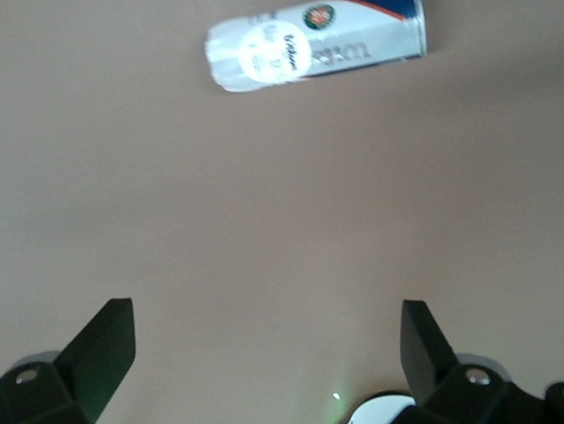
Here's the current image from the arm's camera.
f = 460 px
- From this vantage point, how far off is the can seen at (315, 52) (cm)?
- Roughly 42.9 cm.
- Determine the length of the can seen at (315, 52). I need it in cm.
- Roughly 20.9 cm.
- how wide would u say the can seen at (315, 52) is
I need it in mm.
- Roughly 69 mm.
